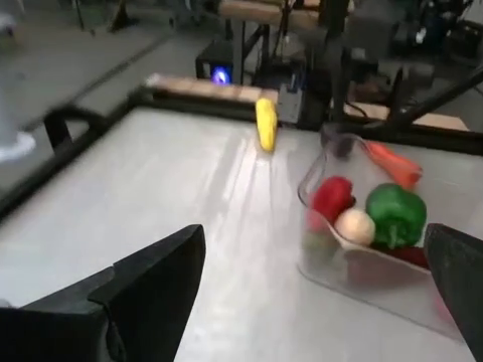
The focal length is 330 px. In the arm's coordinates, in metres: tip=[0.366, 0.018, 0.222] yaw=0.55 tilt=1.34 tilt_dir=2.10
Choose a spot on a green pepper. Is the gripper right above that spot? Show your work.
Green pepper: pixel (396, 209)
Going straight down, the gripper lands: below the picture
Offset right in the picture ~ 0.129 m
Offset up in the picture ~ 0.207 m
Picture right, in the arm's axes = (cos(yaw), sin(yaw)) = (cos(0.55), sin(0.55)) = (0.853, 0.523)
Picture up, in the arm's axes = (-sin(yaw), cos(yaw)) = (-0.523, 0.853)
Move = offset right * picture right + offset up * picture up = 0.129 * (0.853, 0.523) + 0.207 * (-0.523, 0.853) = (0.002, 0.244) m
Goal = tip + move = (0.366, 0.018) + (0.002, 0.244) = (0.368, 0.262) m
Length of the move = sqrt(0.002**2 + 0.244**2) = 0.244 m
Lined up (within 0.02 m)? 0.244 >= 0.02, so no
